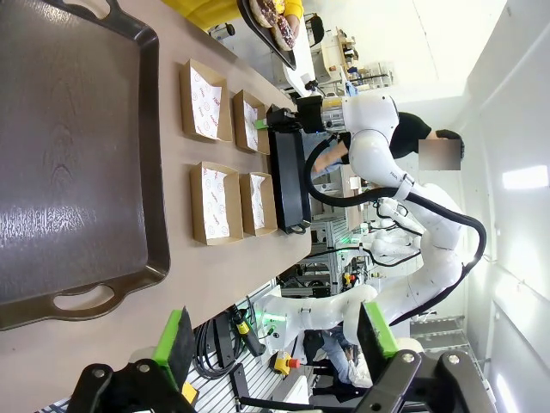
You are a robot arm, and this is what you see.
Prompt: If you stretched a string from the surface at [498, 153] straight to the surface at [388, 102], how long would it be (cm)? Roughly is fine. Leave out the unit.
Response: 292

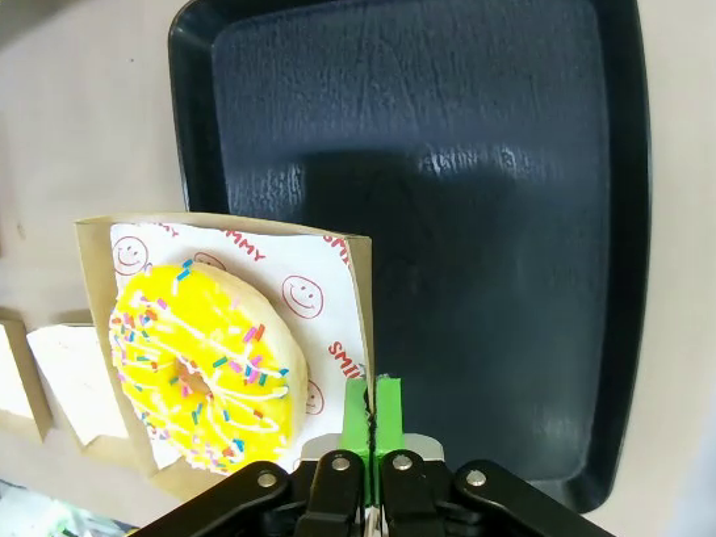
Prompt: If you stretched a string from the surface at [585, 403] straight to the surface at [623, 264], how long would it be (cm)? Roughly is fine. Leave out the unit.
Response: 11

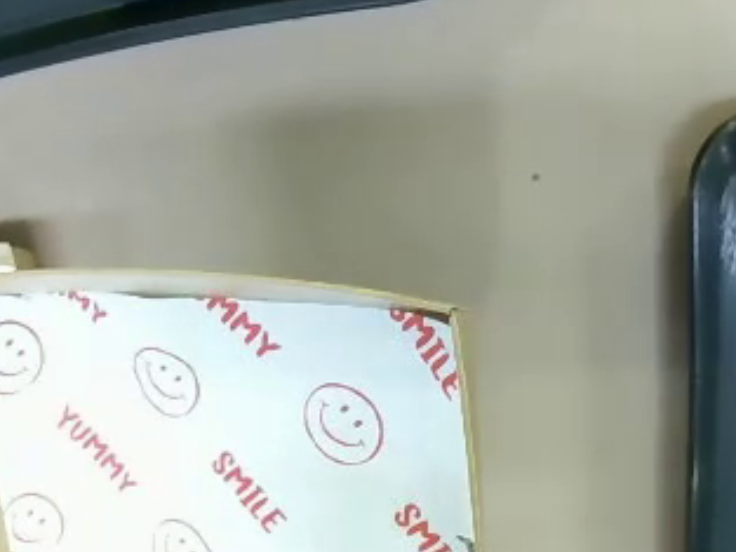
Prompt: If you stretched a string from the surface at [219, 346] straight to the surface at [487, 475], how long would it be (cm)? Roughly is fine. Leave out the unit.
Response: 22

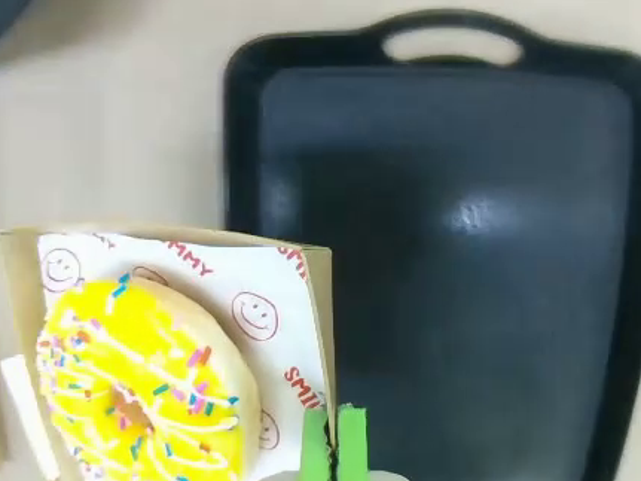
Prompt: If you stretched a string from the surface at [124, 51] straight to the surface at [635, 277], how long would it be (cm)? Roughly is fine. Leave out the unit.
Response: 40

